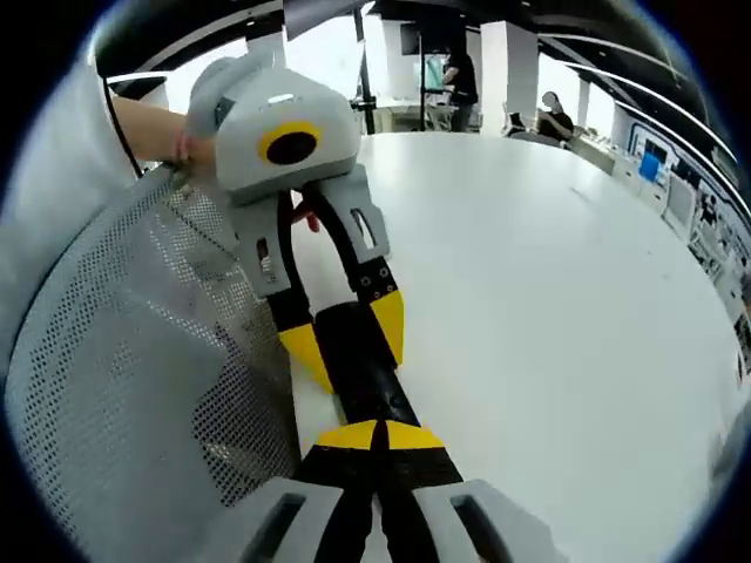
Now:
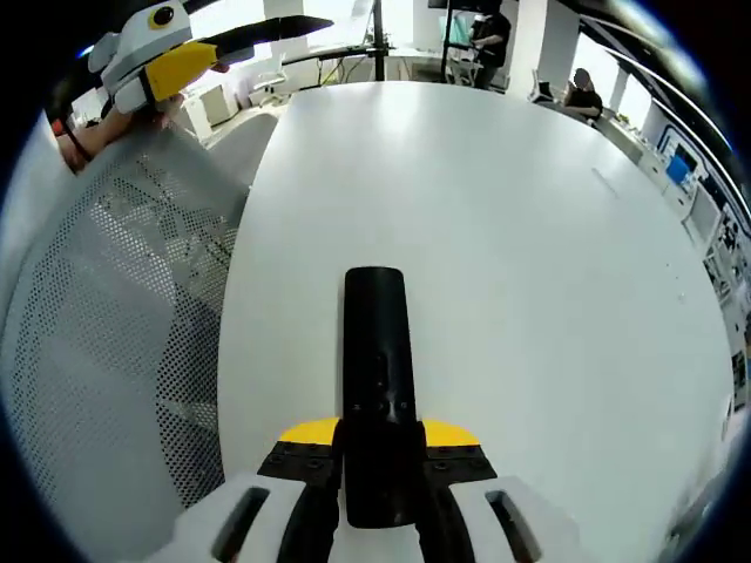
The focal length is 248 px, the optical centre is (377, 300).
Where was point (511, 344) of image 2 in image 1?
[526, 332]
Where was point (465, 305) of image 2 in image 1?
[483, 308]
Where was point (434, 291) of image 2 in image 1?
[457, 301]
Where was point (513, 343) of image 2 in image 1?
[527, 331]
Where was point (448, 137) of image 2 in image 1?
[438, 179]
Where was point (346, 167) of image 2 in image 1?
hidden
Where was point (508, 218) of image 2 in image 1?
[502, 239]
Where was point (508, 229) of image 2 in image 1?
[503, 247]
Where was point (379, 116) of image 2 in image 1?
[374, 166]
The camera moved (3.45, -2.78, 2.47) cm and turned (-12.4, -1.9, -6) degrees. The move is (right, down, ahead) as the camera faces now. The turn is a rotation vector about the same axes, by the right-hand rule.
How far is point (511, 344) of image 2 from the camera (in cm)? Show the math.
In image 1: (526, 332)
Lens distortion: too large to triangulate
Estimated depth ≈ 14.4 cm
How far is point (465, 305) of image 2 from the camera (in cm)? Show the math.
In image 1: (483, 308)
Lens distortion: small
Corrected for the turn = (483, 308) rotated by (12.4, 1.9, 6) degrees = (496, 266)
Shift in y = 266 - 305 = -39 px
Pixels from centre = 266 - 300 = -34 px
Depth = (focal length * move down - pixels from centre * move ahead) / shift = (248 * (-2.78) - (-34) * 2.47) / (-39) = (-689.44 - (-83.98)) / (-39) = -605.46 / (-39) = 15.5 cm
